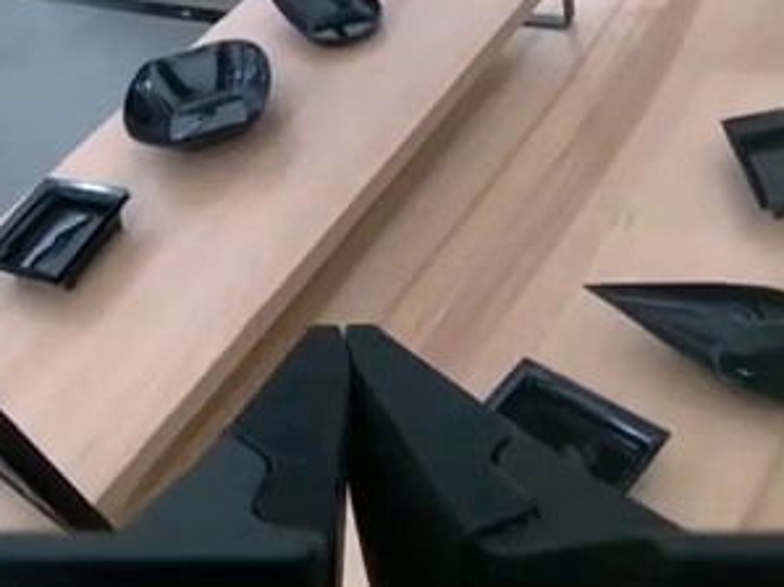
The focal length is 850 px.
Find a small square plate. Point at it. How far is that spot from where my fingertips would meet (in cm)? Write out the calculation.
Where the fingertips would meet: at (350, 371), depth: about 11.0 cm
Small square plate: at (51, 237), depth: about 44.0 cm
Ahead = object depth - fingertip depth = 44.0 - 11.0 = 33.0 cm
Right of the fingertips: about -12.4 cm
Down from the fingertips: about -1.2 cm
Distance = sqrt(ahead^2 + right^2 + down^2) = sqrt(33.0^2 + (-12.4)^2 + (-1.2)^2) = 35.3 cm
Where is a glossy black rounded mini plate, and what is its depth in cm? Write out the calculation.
Pixel: (197, 95)
Edge pixels: (123, 119), (272, 77)
Span in pixels = sqrt((272 - 123)^2 + (119 - 77)^2) = 155 px
True span: about 9.1 cm
Distance from the camera = focal length * true span / span in pixels = 850 * 9.1 / 155 = 49.9 cm
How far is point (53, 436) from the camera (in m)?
0.350
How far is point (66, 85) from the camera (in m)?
2.565
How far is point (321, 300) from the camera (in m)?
0.422
